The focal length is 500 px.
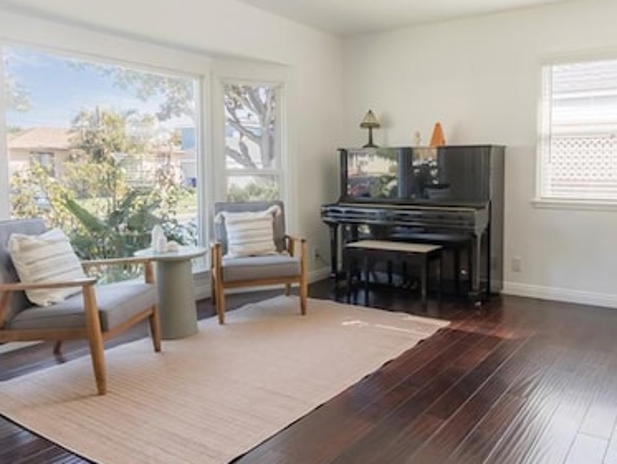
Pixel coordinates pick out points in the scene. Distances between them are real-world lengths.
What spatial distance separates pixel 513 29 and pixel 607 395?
123 inches

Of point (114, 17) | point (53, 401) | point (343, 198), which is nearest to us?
point (53, 401)

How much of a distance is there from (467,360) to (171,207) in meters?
2.73

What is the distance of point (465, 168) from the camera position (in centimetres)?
422

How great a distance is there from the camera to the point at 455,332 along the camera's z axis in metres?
3.49

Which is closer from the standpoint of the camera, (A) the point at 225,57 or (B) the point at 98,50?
(B) the point at 98,50

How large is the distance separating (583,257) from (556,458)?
97.6 inches

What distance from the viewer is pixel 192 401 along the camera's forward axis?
267 centimetres

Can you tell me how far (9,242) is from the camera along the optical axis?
9.89ft

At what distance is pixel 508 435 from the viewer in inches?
85.5

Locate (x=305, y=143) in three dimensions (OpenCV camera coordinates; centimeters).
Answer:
(-1, -90, 510)

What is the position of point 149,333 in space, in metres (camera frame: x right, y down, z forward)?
(-1.08, 0.70, 3.79)

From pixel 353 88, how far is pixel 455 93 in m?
1.24

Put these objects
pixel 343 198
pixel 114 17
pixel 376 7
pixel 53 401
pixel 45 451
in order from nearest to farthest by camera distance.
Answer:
pixel 45 451
pixel 53 401
pixel 114 17
pixel 376 7
pixel 343 198

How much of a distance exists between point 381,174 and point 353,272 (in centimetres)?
98

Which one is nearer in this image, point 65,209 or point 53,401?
point 53,401

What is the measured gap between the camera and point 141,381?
9.64ft

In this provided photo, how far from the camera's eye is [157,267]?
3607 millimetres

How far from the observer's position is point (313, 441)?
2.25 meters

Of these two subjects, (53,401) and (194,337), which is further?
(194,337)

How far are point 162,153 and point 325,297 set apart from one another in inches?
72.7

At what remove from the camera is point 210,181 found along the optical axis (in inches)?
181

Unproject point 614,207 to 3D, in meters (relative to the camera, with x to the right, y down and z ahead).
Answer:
(2.48, -0.19, 3.75)
